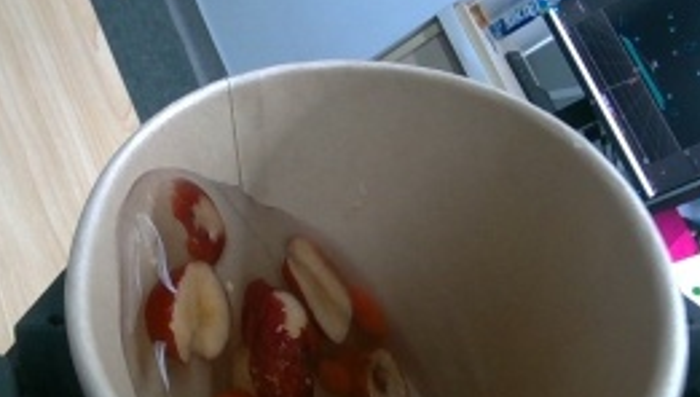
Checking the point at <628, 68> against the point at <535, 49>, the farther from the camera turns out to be the point at <535, 49>.
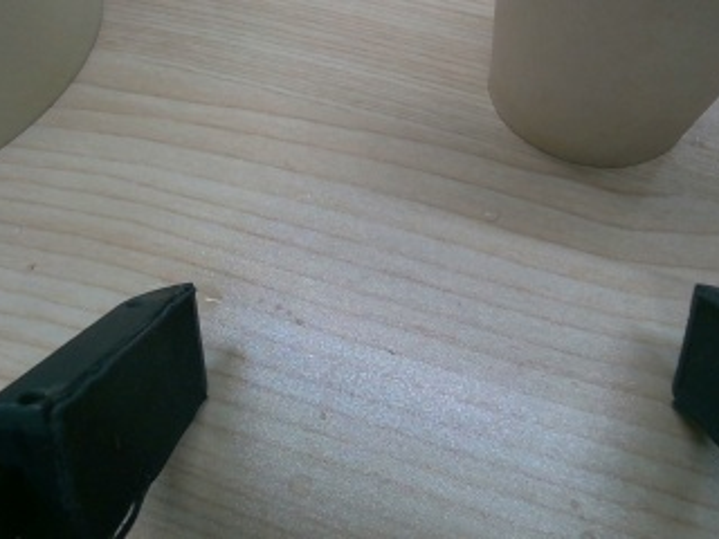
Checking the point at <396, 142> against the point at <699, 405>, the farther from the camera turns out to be the point at <396, 142>.
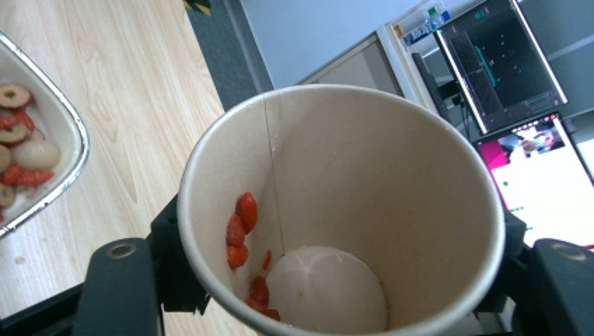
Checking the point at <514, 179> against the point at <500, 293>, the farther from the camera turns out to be the point at <514, 179>.
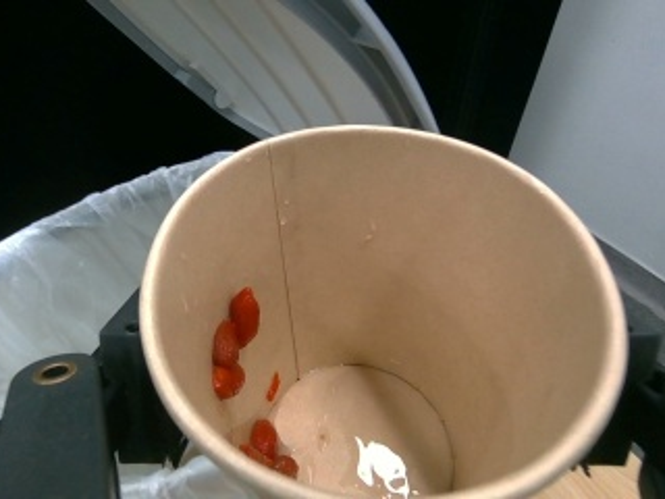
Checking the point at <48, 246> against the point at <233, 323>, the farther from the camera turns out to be the point at <48, 246>.
